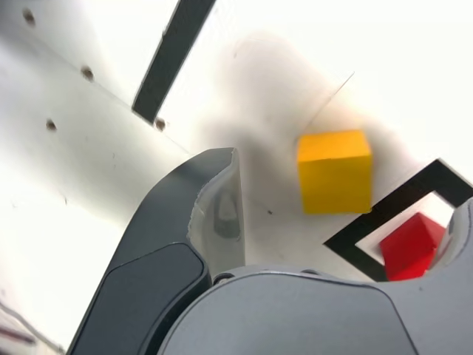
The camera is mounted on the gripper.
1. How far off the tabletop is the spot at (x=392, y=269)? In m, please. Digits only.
0.031
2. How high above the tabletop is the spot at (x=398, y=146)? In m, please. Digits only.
0.000
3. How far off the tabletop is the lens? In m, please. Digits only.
0.192
